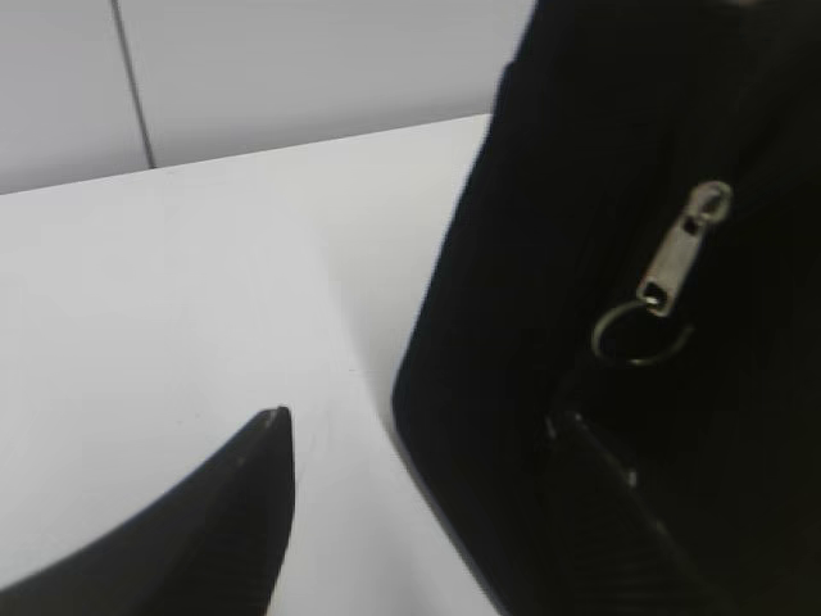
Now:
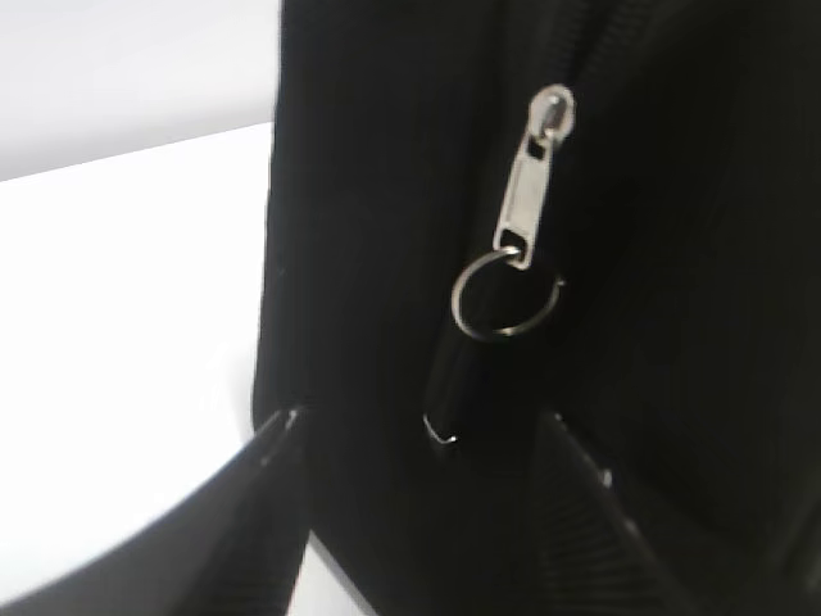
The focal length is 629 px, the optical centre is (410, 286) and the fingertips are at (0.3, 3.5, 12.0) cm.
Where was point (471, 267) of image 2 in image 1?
[615, 311]
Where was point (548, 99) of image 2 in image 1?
[710, 191]
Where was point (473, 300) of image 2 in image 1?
[611, 335]
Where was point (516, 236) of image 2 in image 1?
[659, 290]
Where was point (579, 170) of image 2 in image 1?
[721, 250]
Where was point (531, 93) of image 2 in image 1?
[695, 183]
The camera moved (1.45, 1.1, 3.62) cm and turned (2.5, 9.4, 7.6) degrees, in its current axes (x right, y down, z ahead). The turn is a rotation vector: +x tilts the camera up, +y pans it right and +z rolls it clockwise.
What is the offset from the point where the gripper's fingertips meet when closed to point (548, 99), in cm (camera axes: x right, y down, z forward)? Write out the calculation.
In image 1: (710, 191)
Lens distortion: small
With the camera's turn undone = (710, 191) rotated by (-2.5, -9.4, -7.6) degrees = (578, 194)
Disparity in y = 194 − 99 = 95 px
Pixels from centre = 194 − 286 = -92 px
Depth = (focal length × move down − pixels from centre × move ahead) ÷ disparity = (629 × 1.1 − (-92) × 3.62) ÷ 95 = (691.9 − (-333.04)) ÷ 95 = 1024.94 ÷ 95 = 10.8 cm
Right of the camera = (x − centre x) × depth ÷ focal length = (548 − 410) × 10.8 ÷ 629 = 2.4 cm
Down from the camera = (y − centre y) × depth ÷ focal length = (99 − 286) × 10.8 ÷ 629 = -3.2 cm
From the fingertips = (right, down, depth) − fingertips = (2.4, -3.2, 10.8) − (0.3, 3.5, 12.0) = (2.1, -6.7, -1.2) cm
Between the fingers? no
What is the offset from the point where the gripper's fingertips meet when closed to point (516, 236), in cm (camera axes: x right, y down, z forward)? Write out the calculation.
In image 1: (659, 290)
Lens distortion: small
With the camera's turn undone = (659, 290) rotated by (-2.5, -9.4, -7.6) degrees = (546, 292)
Disparity in y = 292 − 236 = 56 px
Pixels from centre = 292 − 286 = 6 px
Depth = (focal length × move down − pixels from centre × move ahead) ÷ disparity = (629 × 1.1 − 6 × 3.62) ÷ 56 = (691.9 − 21.72) ÷ 56 = 670.18 ÷ 56 = 12.0 cm
Right of the camera = (x − centre x) × depth ÷ focal length = (516 − 410) × 12.0 ÷ 629 = 2.0 cm
Down from the camera = (y − centre y) × depth ÷ focal length = (236 − 286) × 12.0 ÷ 629 = -1.0 cm
From the fingertips = (right, down, depth) − fingertips = (2.0, -1.0, 12.0) − (0.3, 3.5, 12.0) = (1.7, -4.5, 0.0) cm
Between the fingers? no
